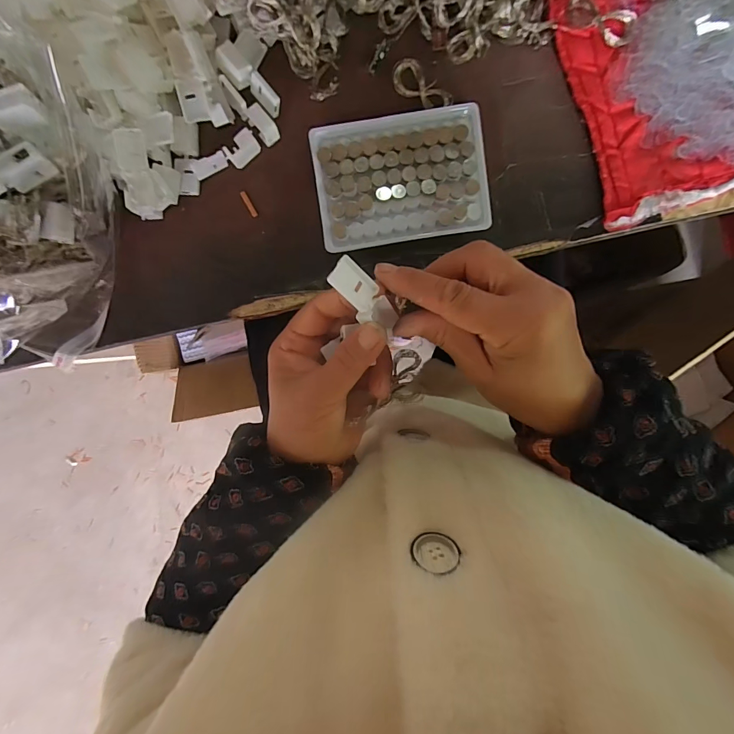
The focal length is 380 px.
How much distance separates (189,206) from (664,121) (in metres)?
0.377

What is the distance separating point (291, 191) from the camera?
30.5 cm

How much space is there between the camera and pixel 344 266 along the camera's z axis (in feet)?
0.669

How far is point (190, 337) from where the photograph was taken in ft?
2.959

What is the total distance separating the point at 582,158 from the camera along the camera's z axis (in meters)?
0.301

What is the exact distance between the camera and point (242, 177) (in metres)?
0.309

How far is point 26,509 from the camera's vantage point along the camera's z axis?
43.01 inches

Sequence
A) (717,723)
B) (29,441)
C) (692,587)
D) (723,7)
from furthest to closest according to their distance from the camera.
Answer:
(29,441)
(723,7)
(692,587)
(717,723)

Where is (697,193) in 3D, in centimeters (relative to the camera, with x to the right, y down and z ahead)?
(25.6, -13.5, 29.6)

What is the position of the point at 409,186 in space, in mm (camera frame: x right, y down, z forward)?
(32, -139, 293)

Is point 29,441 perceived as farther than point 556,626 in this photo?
Yes

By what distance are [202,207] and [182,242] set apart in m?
0.032

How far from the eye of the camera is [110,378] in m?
1.038

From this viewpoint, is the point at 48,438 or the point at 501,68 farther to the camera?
the point at 48,438

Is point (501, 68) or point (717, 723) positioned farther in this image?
point (501, 68)

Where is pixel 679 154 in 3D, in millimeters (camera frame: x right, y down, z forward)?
(242, -164, 296)

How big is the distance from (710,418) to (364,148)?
3.402ft

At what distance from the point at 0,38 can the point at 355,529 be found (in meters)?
0.359

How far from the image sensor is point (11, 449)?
1047 millimetres

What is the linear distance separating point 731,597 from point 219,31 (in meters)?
0.471

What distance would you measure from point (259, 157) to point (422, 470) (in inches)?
10.65

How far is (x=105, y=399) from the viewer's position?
105.1 centimetres

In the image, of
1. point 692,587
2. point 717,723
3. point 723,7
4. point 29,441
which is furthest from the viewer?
point 29,441
